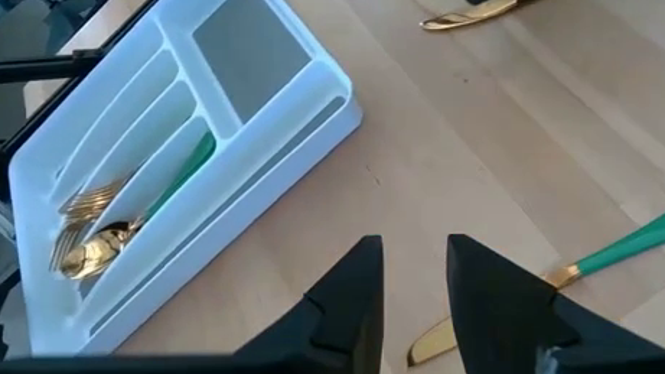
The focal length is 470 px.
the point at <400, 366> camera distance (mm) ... 328
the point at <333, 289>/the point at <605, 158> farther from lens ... point at <605, 158>
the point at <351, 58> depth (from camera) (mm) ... 445
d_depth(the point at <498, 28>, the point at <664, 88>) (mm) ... 80
